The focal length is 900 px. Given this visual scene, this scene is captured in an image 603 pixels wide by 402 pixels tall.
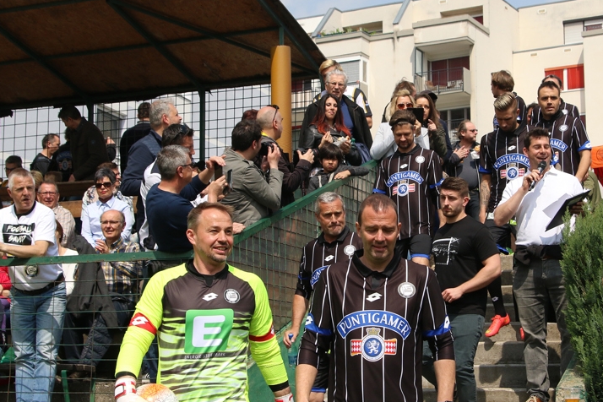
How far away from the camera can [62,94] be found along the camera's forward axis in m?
14.0

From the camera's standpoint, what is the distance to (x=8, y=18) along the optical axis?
11.7 m

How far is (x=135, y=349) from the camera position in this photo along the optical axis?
17.0 ft

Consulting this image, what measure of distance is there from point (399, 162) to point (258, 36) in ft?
10.6

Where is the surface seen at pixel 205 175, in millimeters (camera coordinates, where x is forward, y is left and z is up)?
(7205, 765, 205)

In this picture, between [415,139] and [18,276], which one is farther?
[415,139]

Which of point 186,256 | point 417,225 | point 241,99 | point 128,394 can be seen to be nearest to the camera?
point 128,394

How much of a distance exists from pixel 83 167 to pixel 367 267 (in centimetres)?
788

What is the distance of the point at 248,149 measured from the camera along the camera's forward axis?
7946 millimetres

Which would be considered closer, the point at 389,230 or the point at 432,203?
the point at 389,230

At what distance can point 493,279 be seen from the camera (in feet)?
24.0

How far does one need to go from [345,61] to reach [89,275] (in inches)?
1771

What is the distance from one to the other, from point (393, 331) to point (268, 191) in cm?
331

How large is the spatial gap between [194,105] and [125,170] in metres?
4.69

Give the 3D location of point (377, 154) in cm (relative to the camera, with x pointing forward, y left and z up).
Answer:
(1076, -90, 56)

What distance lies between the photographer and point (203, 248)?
5.49m

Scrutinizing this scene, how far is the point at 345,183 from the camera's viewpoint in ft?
34.4

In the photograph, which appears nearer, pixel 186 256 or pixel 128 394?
pixel 128 394

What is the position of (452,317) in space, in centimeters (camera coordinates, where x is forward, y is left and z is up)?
(732, -123, -94)

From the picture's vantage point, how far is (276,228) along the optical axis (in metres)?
8.59

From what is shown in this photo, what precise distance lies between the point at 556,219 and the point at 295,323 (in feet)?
7.95

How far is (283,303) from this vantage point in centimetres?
869

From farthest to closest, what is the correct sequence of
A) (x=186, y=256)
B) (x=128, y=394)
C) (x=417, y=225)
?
(x=417, y=225) → (x=186, y=256) → (x=128, y=394)
